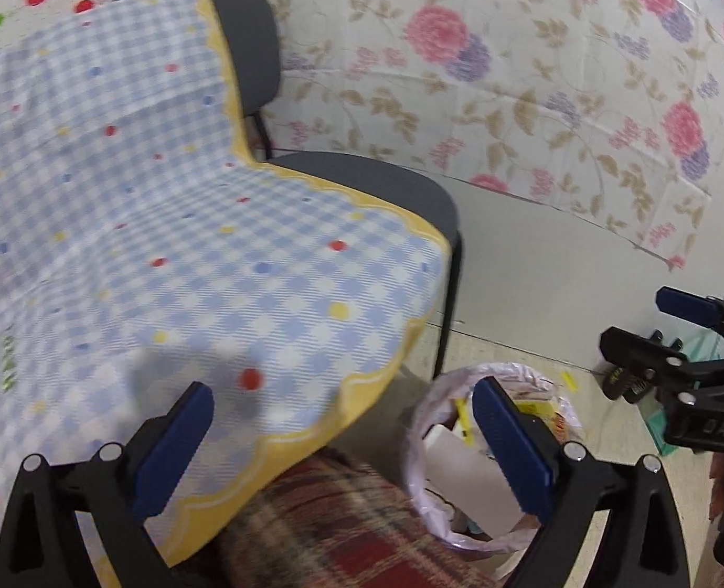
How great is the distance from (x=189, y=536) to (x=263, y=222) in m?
0.301

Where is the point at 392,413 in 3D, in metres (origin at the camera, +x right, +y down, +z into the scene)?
(0.069, 0.260, 0.670)

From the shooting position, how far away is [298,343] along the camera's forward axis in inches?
8.83

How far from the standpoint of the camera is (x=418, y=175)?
418 mm

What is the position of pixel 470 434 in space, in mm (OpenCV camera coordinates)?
(172, 217, 449)

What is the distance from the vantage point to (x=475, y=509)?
36.2 cm

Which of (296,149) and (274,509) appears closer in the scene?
(274,509)

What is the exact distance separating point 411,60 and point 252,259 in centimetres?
45.9

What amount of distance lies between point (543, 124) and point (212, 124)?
553mm

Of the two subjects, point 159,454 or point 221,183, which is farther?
point 221,183

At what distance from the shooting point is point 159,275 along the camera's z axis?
0.828 feet

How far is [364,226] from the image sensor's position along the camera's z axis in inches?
12.68

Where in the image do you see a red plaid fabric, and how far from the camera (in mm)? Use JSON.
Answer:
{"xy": [343, 534], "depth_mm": 146}

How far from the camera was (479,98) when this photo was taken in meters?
0.461

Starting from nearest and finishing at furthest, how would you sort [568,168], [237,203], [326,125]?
[237,203] → [568,168] → [326,125]

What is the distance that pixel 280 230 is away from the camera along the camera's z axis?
1.045 ft

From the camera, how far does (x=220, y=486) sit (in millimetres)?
162

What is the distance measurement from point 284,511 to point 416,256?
238mm
